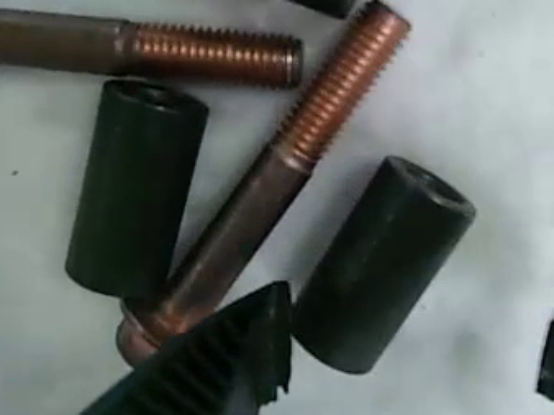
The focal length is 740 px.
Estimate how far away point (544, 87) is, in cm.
12.6
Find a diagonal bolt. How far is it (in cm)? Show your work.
Position in the image: (267, 176)
Edge pixels: (131, 361), (399, 15)
Span in pixels = sqrt((399 - 131)**2 + (361 - 15)**2) = 438 px
Physical span ~ 8.0 cm
Distance = focal length * physical span / span in pixels = 740 * 8.0 / 438 = 13.5 cm
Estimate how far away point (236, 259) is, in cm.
13.4
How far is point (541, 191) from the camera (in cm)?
13.1
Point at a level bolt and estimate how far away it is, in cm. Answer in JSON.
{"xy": [71, 40], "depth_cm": 12.5}
